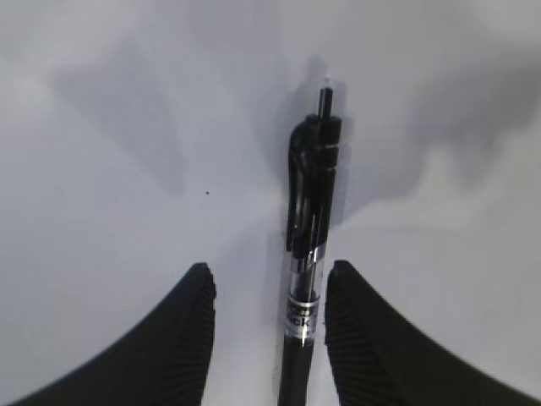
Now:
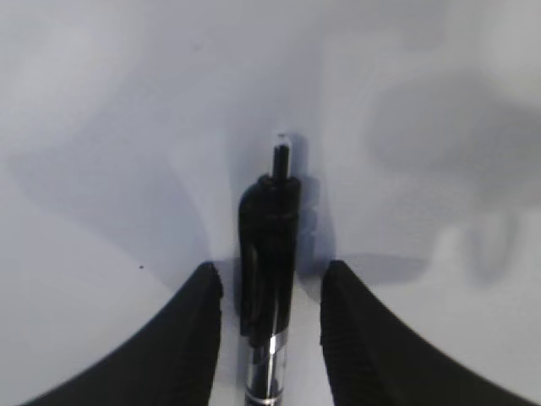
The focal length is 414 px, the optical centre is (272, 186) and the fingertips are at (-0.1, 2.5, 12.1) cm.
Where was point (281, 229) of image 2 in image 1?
[323, 158]
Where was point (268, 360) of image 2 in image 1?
[310, 268]
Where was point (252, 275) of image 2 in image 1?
[298, 198]
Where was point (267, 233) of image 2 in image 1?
[312, 160]
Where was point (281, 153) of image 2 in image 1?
[326, 95]
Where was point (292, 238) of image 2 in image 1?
[332, 168]
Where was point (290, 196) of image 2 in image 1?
[332, 131]
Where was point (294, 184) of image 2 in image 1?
[336, 121]
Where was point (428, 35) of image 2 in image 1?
out of view
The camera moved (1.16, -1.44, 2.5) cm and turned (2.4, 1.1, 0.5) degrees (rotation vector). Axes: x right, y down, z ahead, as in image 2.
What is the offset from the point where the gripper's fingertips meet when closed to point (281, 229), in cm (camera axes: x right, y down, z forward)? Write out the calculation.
In image 1: (323, 158)
Lens distortion: small
Corrected for the turn = (323, 158) rotated by (-2.4, -1.1, -0.5) degrees = (315, 175)
Shift in y = 175 - 229 = -54 px
Pixels from centre = 175 - 186 = -11 px
Depth = (focal length * move down - pixels from centre * move ahead) / shift = (414 * (-1.44) - (-11) * 2.5) / (-54) = (-596.16 - (-27.5)) / (-54) = -568.66 / (-54) = 10.5 cm
Right of the camera = (x - centre x) * depth / focal length = (281 - 272) * 10.5 / 414 = 0.2 cm
Down from the camera = (y - centre y) * depth / focal length = (229 - 186) * 10.5 / 414 = 1.1 cm
From the fingertips = (right, down, depth) - fingertips = (0.2, 1.1, 10.5) - (-0.1, 2.5, 12.1) = (0.3, -1.4, -1.6) cm
Between the fingers? no
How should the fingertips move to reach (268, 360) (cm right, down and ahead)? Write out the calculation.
In image 1: (310, 268)
Lens distortion: small
Corrected for the turn = (310, 268) rotated by (-2.4, -1.1, -0.5) degrees = (303, 286)
Shift in y = 286 - 360 = -74 px
Pixels from centre = 286 - 186 = 100 px
Depth = (focal length * move down - pixels from centre * move ahead) / shift = (414 * (-1.44) - 100 * 2.5) / (-74) = (-596.16 - 250) / (-74) = -846.16 / (-74) = 11.4 cm
Right of the camera = (x - centre x) * depth / focal length = (268 - 272) * 11.4 / 414 = -0.1 cm
Down from the camera = (y - centre y) * depth / focal length = (360 - 186) * 11.4 / 414 = 4.8 cm
From the fingertips = (right, down, depth) - fingertips = (-0.1, 4.8, 11.4) - (-0.1, 2.5, 12.1) = (0.0, 2.3, -0.7) cm
Between the fingers? maybe
